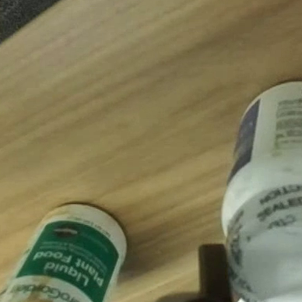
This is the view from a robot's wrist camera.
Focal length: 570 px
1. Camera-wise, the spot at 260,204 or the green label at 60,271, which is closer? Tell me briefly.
Going with the spot at 260,204.
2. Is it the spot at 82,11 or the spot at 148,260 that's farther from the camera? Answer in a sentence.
The more distant is the spot at 148,260.
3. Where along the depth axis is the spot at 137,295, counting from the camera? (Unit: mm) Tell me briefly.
280 millimetres.
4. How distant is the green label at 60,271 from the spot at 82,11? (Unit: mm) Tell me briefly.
Looks like 97 millimetres.
